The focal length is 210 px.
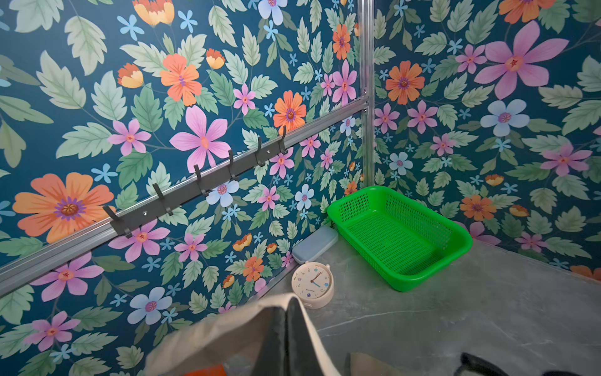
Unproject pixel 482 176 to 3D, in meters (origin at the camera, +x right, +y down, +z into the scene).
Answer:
(0.579, -0.039, 0.623)

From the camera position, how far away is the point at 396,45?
0.644m

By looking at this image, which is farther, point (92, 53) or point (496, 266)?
point (496, 266)

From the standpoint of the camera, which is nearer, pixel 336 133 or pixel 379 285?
pixel 379 285

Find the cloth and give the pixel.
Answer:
[228,332]

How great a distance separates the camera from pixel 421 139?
70.6 centimetres

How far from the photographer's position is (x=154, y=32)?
361 mm

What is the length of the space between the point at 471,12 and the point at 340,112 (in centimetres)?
36.2

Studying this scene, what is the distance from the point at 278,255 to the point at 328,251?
0.589 feet

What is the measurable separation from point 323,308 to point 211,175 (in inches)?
17.47

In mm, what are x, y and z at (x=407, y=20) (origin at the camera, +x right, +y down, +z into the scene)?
(340, -453, 597)

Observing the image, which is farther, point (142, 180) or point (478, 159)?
point (478, 159)

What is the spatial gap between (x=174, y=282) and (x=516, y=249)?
0.984 metres

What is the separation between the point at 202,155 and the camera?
0.474 m

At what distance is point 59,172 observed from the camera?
338mm

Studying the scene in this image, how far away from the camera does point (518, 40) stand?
18.29 inches

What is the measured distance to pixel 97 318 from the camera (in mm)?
428

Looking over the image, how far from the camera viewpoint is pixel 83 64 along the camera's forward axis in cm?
32.0
